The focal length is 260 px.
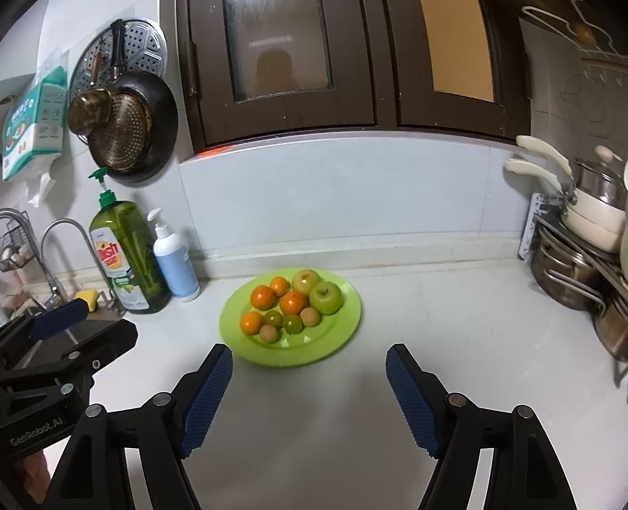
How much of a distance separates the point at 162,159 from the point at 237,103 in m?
0.176

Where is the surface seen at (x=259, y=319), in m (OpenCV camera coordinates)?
(-0.080, 0.093, 0.366)

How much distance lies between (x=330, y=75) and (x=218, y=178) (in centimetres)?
28.6

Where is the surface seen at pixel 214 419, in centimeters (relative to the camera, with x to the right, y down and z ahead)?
(-12.0, 19.6, 25.0)

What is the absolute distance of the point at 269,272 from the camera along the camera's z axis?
0.514 metres

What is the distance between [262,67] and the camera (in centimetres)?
40.2

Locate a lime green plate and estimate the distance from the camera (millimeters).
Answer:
[339, 335], 338 millimeters

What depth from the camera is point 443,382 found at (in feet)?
0.875

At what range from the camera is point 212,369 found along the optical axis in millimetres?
93

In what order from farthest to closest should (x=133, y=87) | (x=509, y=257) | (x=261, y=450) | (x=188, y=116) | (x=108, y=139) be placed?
(x=509, y=257) > (x=188, y=116) > (x=108, y=139) > (x=133, y=87) > (x=261, y=450)

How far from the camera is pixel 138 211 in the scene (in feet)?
1.276

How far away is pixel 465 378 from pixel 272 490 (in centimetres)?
26.5

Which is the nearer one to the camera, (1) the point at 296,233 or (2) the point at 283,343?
(2) the point at 283,343

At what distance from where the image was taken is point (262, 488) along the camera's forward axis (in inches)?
6.92

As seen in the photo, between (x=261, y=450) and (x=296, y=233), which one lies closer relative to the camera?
(x=261, y=450)

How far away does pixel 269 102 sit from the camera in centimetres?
42.8

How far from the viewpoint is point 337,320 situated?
14.50 inches

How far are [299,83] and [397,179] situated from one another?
26.3 centimetres
